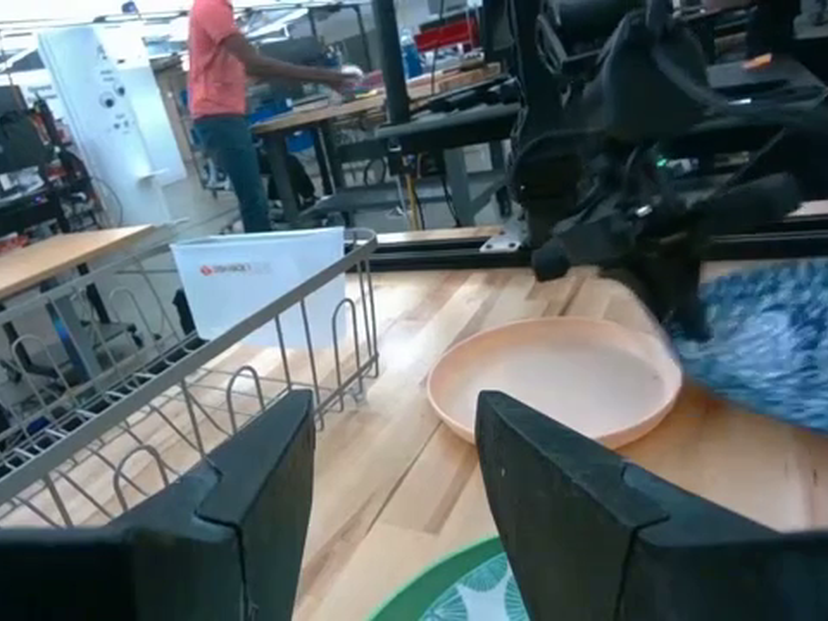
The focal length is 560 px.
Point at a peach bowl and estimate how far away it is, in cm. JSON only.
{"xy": [559, 383], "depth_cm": 45.5}
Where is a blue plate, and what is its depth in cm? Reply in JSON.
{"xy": [808, 345], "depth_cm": 41.4}
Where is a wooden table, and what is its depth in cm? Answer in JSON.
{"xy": [756, 475], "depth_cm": 32.2}
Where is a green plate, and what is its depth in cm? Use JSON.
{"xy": [437, 585], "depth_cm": 26.3}
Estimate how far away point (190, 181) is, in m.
5.92
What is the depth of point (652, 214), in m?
0.41
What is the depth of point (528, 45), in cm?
59.2
